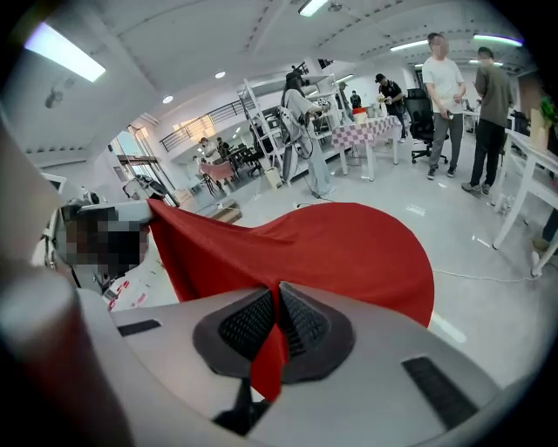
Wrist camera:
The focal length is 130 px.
**Work out how far the spot at 264,152 is from the camera's viewpoint. Measure in feet. Roughly is fine.**
8 ft.

**Please tell me whether the spot at 367,196 or the spot at 306,194 is farther from the camera.**
The spot at 306,194.

**camera to the spot at 360,128 distance pls
Measure in feet. Roughly is fine.**
4 ft.

**Quick check: how far is the spot at 360,128 from the spot at 367,196 (feet)? Roughly is fine.**
3 ft.

**Given 2.6 ft, is the spot at 391,186 nearer the camera than that?**
No.

**Compute the depth of the spot at 323,128 in camera coordinates. Measure in feet. Roughly is fine.**
9 ft.

**If you stretched a string from the spot at 323,128 straight to the spot at 264,152, how long would it be (feet)? Roughly is fine.**
6 ft.

**Depth to the spot at 268,165, please. Measure in feet. Roughly is fine.**
8 ft.

